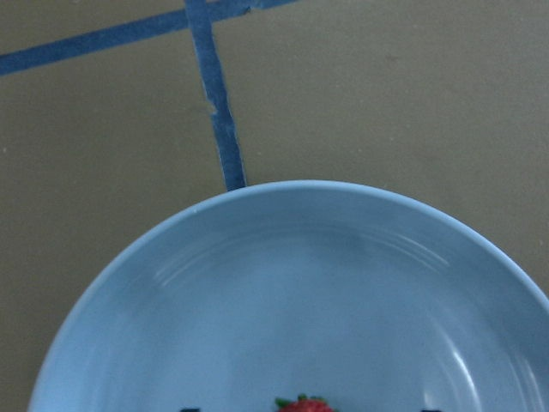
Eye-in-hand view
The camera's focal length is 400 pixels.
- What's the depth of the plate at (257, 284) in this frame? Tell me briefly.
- The depth of the plate at (257, 284) is 15.9 cm.
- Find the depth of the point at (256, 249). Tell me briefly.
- The point at (256, 249) sits 15.8 cm from the camera.
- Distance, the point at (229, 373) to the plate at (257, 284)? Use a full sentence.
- The direct distance between the point at (229, 373) and the plate at (257, 284) works out to 3.6 cm.
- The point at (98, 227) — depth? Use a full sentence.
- From the viewpoint of this photo, the point at (98, 227) is 17.1 cm away.
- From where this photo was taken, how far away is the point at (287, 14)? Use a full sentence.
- In this image, the depth of the point at (287, 14) is roughly 17.7 cm.
